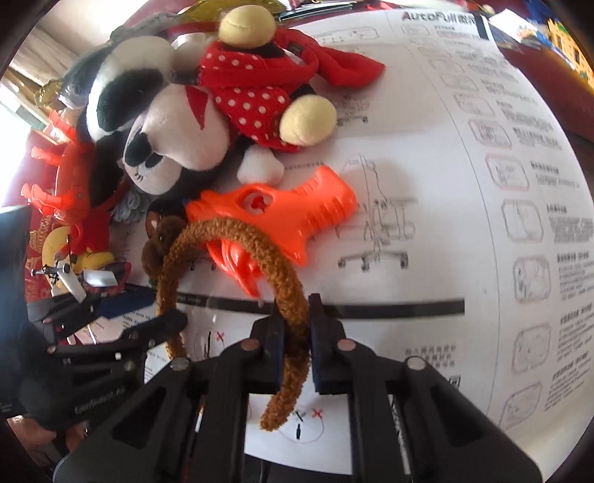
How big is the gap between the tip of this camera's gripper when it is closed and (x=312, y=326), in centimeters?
3.9

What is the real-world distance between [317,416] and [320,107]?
0.182 m

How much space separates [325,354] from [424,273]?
2.95 inches

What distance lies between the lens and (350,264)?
12.9 cm

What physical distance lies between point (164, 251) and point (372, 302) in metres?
0.141

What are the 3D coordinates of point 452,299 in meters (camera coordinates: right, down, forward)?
(0.085, 0.031, 0.103)

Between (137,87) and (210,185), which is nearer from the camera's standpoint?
(137,87)

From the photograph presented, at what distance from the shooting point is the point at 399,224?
4.97 inches

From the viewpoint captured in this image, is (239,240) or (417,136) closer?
(239,240)

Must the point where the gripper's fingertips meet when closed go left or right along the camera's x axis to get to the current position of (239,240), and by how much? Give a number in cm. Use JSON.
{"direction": "left", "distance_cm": 3.1}

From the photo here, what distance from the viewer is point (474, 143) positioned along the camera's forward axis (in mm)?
123

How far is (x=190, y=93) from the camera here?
0.374ft

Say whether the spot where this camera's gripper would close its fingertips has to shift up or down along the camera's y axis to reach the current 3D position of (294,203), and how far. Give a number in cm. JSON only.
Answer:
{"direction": "up", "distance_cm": 5.9}

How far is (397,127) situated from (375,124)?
0.018 metres

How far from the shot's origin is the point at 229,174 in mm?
181

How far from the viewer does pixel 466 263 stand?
10.5 centimetres

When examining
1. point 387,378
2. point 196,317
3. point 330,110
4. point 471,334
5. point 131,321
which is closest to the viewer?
point 387,378

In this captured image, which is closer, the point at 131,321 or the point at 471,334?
the point at 471,334

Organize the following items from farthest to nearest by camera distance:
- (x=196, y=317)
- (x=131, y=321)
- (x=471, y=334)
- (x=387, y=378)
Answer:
(x=131, y=321) → (x=196, y=317) → (x=471, y=334) → (x=387, y=378)

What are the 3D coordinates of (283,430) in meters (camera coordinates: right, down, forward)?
(-0.010, 0.116, 0.106)

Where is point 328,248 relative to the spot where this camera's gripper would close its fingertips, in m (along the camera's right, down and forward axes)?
(0.017, -0.033, 0.007)

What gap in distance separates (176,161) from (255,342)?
0.133m

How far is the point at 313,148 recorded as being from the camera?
0.164 m

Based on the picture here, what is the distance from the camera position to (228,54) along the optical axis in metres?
0.108

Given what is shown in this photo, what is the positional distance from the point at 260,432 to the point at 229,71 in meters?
0.232

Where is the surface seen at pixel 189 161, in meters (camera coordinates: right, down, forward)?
(-0.075, -0.057, 0.138)

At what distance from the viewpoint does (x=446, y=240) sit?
11.4 centimetres
